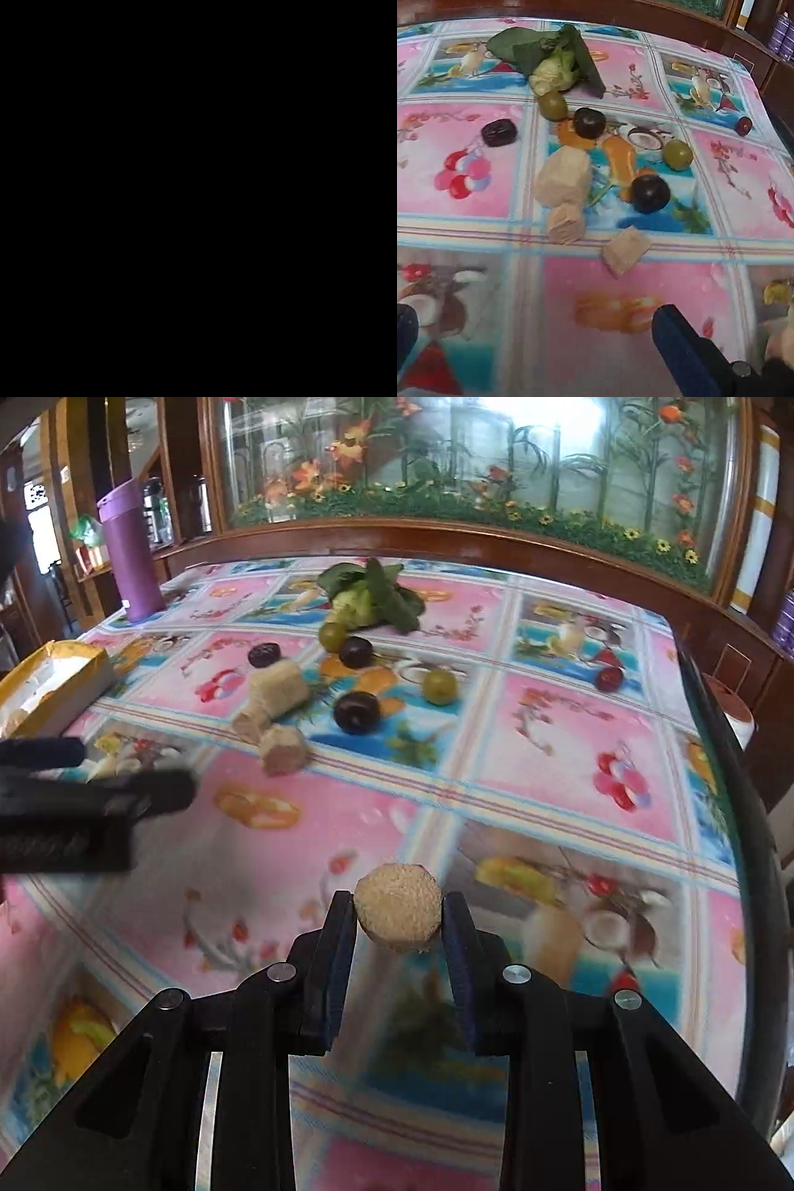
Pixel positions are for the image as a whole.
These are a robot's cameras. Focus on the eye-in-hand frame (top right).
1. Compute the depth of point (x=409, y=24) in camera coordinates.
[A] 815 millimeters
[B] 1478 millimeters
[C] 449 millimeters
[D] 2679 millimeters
A
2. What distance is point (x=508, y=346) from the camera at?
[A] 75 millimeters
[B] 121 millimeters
B
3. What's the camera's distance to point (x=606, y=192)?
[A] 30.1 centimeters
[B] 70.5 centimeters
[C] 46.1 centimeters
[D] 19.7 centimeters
D
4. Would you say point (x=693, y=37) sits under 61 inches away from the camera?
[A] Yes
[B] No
A
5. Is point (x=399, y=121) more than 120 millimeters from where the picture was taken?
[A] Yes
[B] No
A
